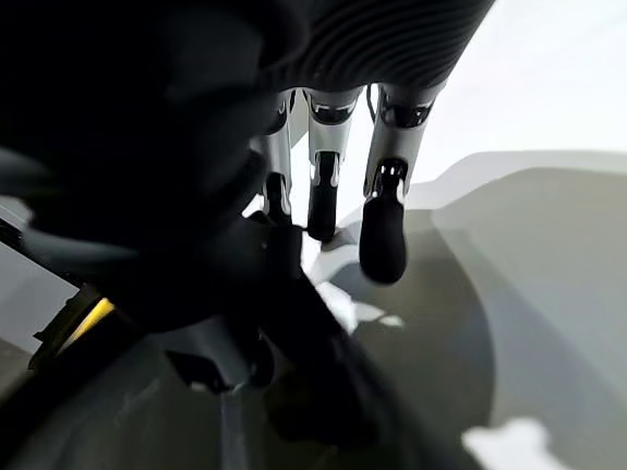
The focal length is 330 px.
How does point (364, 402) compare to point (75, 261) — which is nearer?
point (75, 261)

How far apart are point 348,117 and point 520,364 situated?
0.097 m

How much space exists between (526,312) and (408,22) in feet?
0.270

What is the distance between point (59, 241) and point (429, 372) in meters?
0.107

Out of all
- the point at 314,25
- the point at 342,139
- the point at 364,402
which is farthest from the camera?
the point at 342,139

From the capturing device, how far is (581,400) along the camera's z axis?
2.98 inches

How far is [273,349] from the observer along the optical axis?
0.089m

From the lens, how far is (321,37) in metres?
0.075

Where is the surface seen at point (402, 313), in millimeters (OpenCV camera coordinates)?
(32, 29, 118)

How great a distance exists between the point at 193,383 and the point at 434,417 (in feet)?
0.235

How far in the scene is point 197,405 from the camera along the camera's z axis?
121 mm

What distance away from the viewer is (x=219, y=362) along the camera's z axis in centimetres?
9.3

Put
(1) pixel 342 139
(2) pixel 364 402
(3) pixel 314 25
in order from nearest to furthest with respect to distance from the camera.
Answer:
(3) pixel 314 25 < (2) pixel 364 402 < (1) pixel 342 139

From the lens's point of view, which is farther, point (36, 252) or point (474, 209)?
point (474, 209)

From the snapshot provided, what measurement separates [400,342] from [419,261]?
0.109 feet

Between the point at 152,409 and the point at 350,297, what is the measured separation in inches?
3.49

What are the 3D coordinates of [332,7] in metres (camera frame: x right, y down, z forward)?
(0.004, -0.047, 0.069)

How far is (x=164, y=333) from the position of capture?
0.079m

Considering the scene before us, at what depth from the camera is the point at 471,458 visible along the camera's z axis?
0.263 ft

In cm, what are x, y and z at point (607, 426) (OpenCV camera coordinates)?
(6.5, 4.2, 7.0)

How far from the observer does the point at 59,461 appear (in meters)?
0.077

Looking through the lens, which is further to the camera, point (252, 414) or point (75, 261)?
point (252, 414)

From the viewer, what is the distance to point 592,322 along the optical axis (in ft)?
0.277
